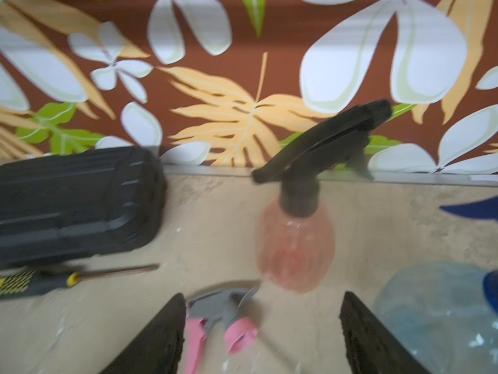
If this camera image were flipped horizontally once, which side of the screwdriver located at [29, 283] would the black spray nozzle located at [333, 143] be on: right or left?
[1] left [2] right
1
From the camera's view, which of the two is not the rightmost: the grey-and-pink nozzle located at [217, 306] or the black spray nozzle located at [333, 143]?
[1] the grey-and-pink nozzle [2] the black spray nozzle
1
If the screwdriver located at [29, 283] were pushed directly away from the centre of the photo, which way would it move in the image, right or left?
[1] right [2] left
2
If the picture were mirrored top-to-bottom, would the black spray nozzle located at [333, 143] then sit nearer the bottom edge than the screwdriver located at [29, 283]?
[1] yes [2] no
1
